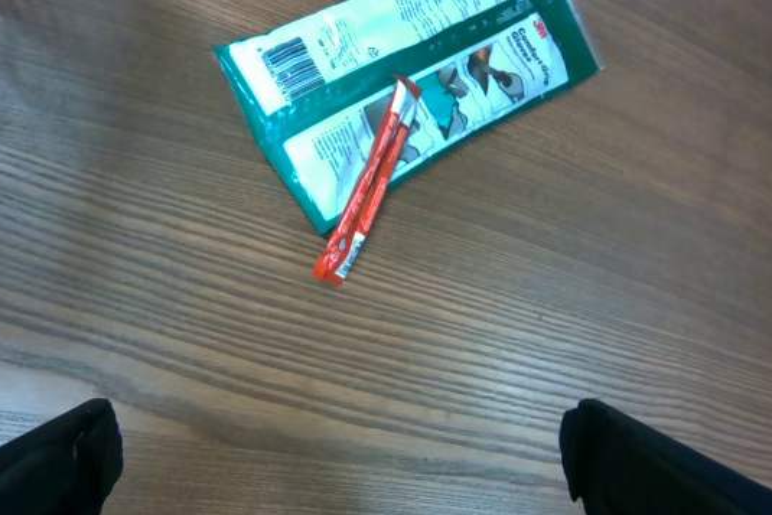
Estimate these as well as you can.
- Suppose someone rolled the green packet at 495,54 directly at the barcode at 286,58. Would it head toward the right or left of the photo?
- Left.
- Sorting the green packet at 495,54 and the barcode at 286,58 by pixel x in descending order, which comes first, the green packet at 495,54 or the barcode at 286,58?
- The green packet.
